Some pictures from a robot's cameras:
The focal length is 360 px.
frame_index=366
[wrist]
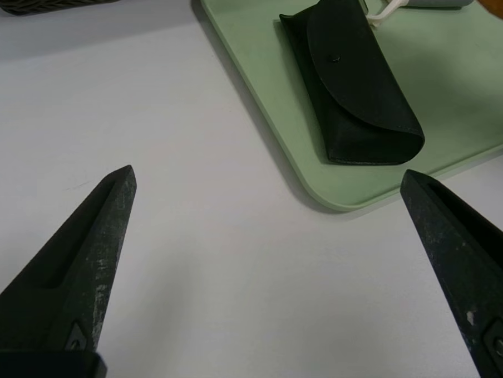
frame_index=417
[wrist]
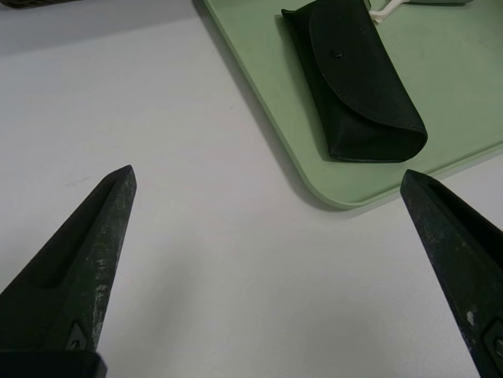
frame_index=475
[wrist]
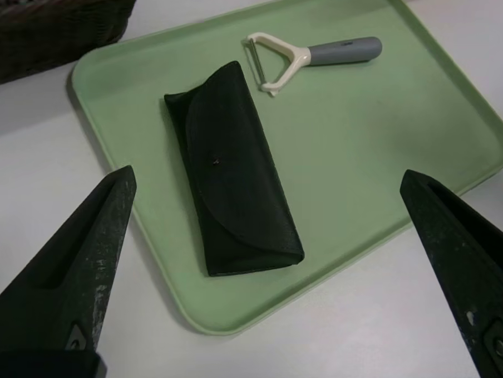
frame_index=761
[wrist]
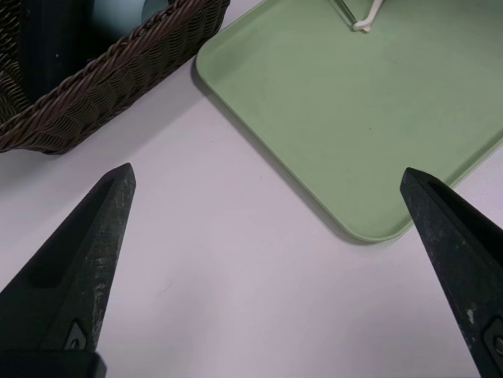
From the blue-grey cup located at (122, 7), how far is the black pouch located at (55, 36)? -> Approx. 64 mm.
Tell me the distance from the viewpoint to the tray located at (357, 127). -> Approx. 342 mm.
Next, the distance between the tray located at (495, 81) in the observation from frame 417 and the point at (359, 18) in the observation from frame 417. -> Approx. 163 mm.
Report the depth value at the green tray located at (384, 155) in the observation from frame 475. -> Approx. 349 mm.
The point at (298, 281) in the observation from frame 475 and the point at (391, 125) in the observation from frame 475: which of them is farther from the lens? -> The point at (391, 125) in the observation from frame 475.
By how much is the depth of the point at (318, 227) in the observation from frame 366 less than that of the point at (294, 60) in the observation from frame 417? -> 60 mm.
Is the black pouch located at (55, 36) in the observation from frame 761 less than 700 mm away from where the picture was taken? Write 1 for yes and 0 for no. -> 1
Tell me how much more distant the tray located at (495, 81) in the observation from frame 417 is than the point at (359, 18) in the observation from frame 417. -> Approx. 53 mm.
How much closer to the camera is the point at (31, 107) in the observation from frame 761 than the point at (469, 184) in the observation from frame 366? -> 47 mm.
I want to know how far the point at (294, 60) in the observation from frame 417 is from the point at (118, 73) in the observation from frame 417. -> Approx. 152 mm.
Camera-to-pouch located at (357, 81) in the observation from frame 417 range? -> Approx. 279 mm.
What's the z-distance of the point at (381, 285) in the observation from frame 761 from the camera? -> Approx. 297 mm.
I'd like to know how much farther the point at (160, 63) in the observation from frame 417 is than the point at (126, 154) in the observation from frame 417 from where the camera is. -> Approx. 42 mm.
